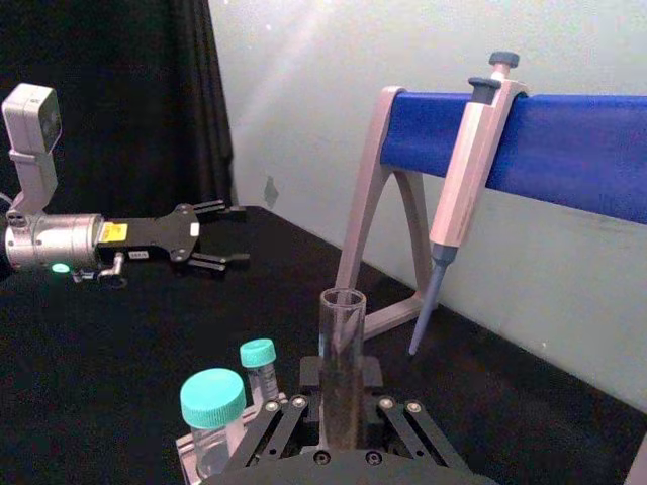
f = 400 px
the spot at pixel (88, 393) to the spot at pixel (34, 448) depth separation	5.6 cm
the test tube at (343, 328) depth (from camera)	13.8 cm
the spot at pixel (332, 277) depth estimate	60.5 cm
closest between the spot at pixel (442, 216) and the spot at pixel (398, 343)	The spot at pixel (442, 216)
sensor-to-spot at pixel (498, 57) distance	26.2 cm
